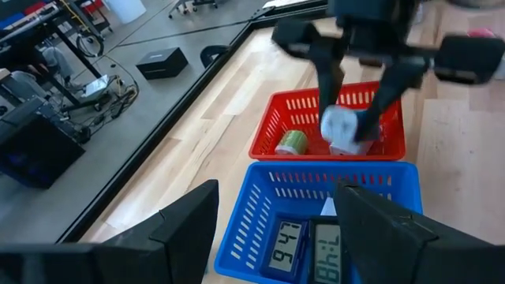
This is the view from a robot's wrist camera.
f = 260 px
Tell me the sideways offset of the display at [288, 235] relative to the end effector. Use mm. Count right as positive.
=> 23
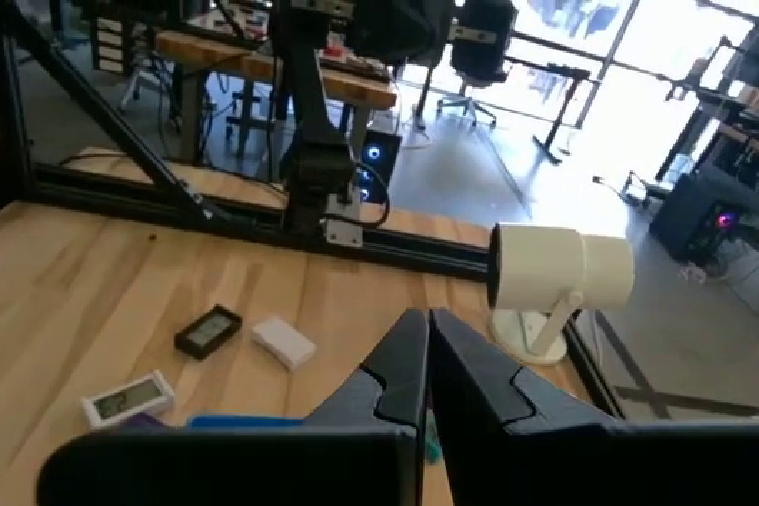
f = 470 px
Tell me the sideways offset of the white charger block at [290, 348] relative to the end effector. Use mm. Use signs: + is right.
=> -118
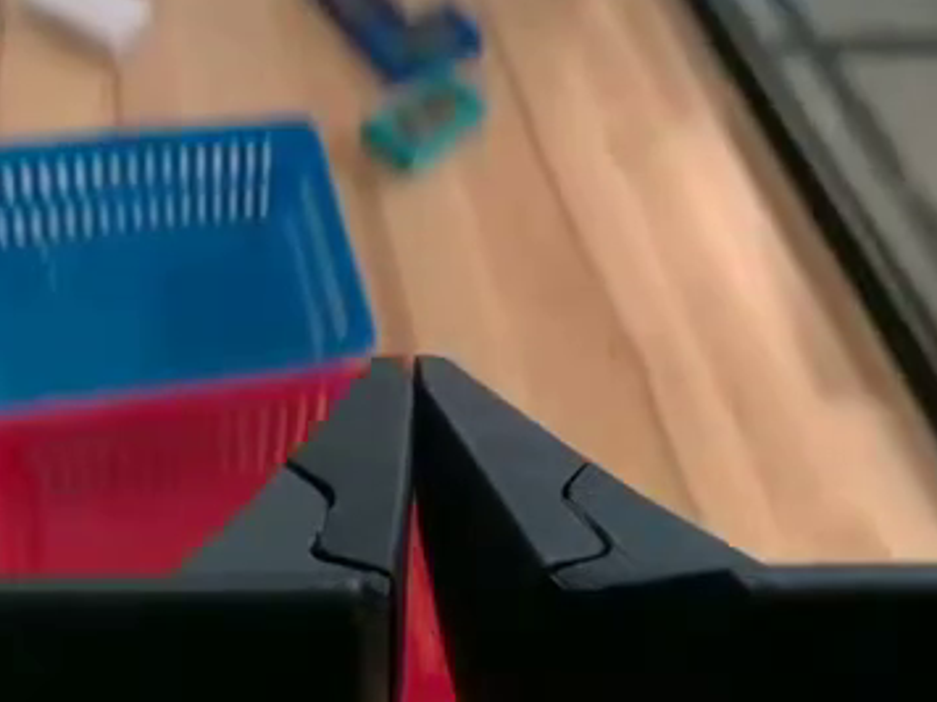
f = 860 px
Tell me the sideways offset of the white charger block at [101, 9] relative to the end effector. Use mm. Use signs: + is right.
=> -140
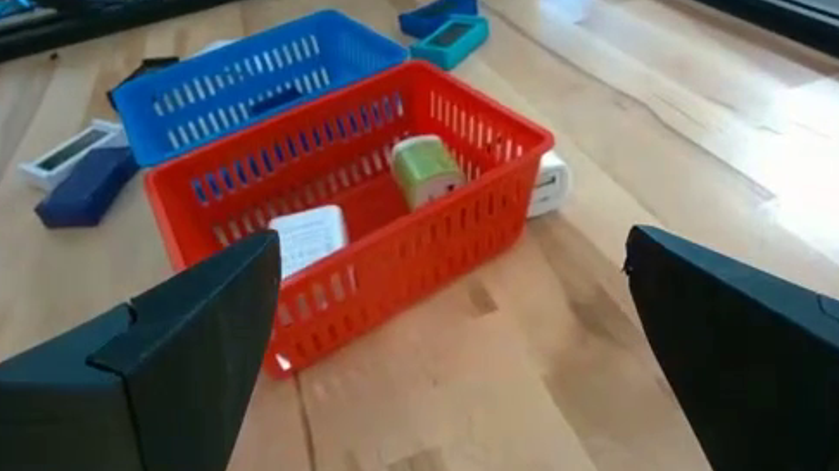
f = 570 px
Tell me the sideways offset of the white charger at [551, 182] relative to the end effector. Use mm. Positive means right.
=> 55
